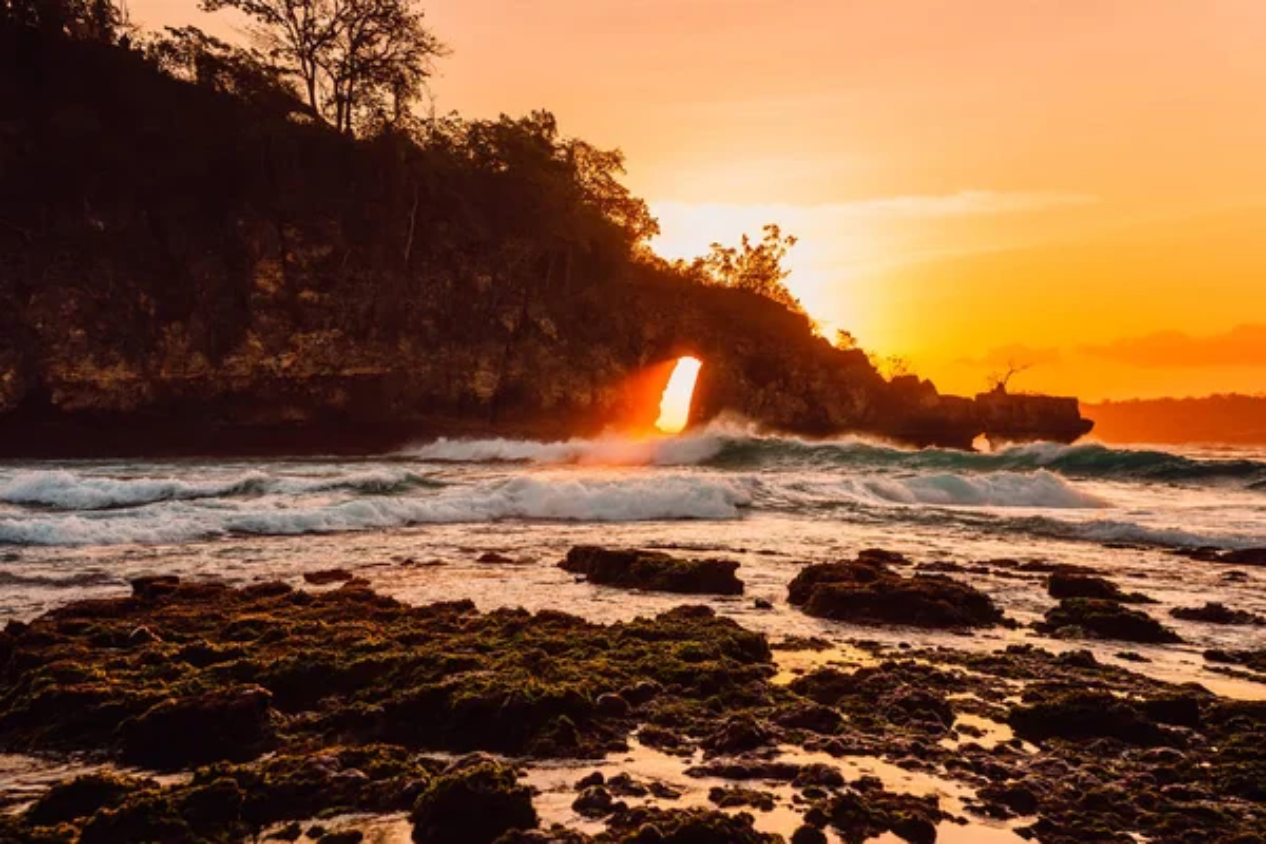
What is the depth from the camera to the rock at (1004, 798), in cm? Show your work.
Edges: (977, 792), (1035, 812)
True size across the line of sight ≈ 32.5 cm
Size in pixels = √((1035 − 977)² + (812 − 792)²) = 61 px
Focal length ≈ 780 px
Distance = focal length × true size / size in pixels = 780 × 32.5 / 61 = 415.6 cm
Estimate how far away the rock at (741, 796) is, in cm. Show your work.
Edges: (708, 795), (775, 800)
True size across the line of sight ≈ 34.7 cm
Size in pixels = √((775 − 708)² + (800 − 795)²) = 67 px
Distance = focal length × true size / size in pixels = 780 × 34.7 / 67 = 404.0 cm
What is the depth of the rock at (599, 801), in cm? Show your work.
Edges: (571, 806), (626, 806)
True size across the line of sight ≈ 28.2 cm
Size in pixels = 626 − 571 = 55 px
Distance = focal length × true size / size in pixels = 780 × 28.2 / 55 = 399.9 cm
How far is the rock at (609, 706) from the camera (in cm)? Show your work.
Edges: (594, 704), (629, 704)
True size across the line of sight ≈ 24.1 cm
Size in pixels = 629 − 594 = 35 px
Distance = focal length × true size / size in pixels = 780 × 24.1 / 35 = 537.1 cm
